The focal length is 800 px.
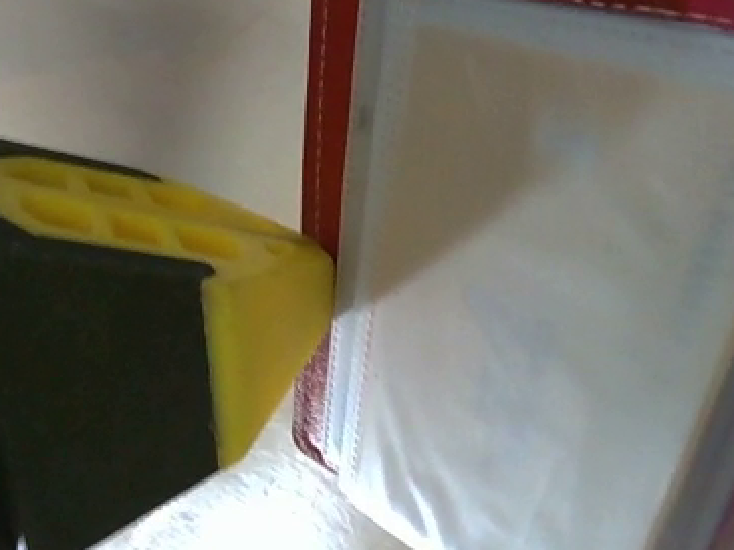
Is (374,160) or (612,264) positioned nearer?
(612,264)

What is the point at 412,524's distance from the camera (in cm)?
14.5

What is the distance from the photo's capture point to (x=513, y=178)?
0.372 feet

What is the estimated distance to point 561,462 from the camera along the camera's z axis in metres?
0.120

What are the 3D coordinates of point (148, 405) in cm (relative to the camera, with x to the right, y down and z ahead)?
(-3.3, 2.0, 11.6)

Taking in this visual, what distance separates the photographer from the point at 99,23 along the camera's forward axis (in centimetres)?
18.4

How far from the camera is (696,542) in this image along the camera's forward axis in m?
0.112

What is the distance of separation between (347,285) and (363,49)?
0.040 m

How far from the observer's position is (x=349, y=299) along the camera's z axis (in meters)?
0.142

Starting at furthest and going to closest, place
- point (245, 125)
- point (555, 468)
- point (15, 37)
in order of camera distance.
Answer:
point (15, 37) → point (245, 125) → point (555, 468)

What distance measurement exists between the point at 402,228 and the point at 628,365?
0.041m

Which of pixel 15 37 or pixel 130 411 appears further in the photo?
pixel 15 37

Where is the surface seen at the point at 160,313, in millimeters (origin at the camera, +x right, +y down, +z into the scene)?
(-29, 5, 111)

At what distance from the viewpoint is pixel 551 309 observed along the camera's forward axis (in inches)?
4.51

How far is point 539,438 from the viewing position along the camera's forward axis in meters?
0.122

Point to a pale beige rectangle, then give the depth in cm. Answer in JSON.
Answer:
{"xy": [581, 242], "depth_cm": 10.9}

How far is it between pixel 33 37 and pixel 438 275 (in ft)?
0.467

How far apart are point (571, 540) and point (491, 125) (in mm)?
64
